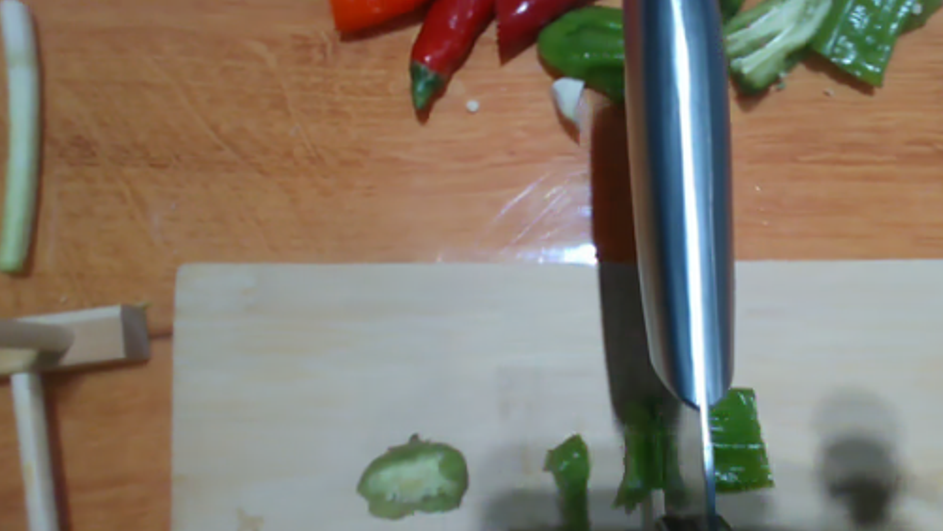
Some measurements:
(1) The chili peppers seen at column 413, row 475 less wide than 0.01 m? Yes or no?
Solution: no
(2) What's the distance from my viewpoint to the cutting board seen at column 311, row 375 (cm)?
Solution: 29.4 cm
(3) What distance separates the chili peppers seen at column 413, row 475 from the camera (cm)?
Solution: 29.2 cm
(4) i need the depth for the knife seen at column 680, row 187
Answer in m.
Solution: 0.185 m
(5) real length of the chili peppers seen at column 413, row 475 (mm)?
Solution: 37 mm
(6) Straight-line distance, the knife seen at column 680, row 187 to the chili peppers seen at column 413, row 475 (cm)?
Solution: 15.3 cm
